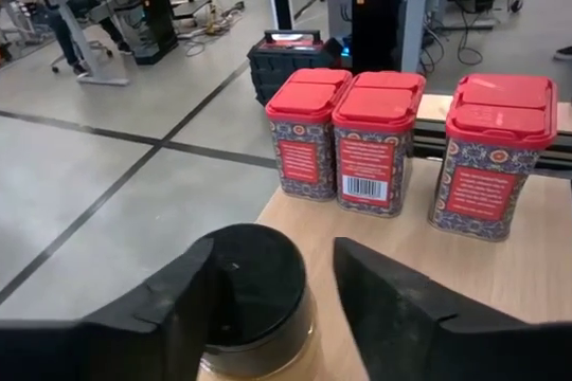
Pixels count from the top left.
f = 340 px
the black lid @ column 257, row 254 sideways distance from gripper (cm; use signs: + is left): +0.6
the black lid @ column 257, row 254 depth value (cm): 10.4
